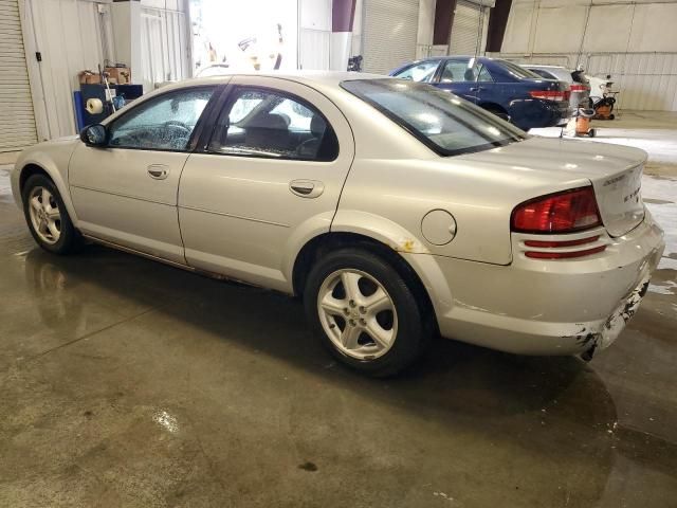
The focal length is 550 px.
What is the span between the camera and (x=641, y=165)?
2.64 metres

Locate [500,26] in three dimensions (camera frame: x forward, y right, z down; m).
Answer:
(22.16, 6.59, -9.21)

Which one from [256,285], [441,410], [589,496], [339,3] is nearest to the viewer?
[589,496]

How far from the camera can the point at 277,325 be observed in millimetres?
3316

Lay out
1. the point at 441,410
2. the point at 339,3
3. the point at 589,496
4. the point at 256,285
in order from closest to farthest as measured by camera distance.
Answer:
the point at 589,496
the point at 441,410
the point at 256,285
the point at 339,3

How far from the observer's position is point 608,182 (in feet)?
7.47

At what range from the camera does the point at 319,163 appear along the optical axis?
269 cm

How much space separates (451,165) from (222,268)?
1.46m

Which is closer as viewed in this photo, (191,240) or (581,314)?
(581,314)

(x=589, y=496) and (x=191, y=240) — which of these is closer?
(x=589, y=496)

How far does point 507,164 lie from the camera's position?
2.41 m

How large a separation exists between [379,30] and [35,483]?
17219 mm

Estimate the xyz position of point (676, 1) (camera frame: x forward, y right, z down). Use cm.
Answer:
(2192, 1357, -1013)

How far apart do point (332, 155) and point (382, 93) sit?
1.81 ft

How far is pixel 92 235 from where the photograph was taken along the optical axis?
392cm

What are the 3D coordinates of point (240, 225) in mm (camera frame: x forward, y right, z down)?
(2936, -526, -151)

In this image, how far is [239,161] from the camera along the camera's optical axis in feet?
9.71

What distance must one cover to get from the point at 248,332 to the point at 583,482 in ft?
6.23

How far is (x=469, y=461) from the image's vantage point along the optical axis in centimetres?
216

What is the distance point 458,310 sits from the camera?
2.37 metres

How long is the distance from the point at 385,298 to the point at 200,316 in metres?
1.39

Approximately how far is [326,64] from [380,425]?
14.7 meters

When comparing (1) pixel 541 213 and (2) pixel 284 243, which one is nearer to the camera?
(1) pixel 541 213
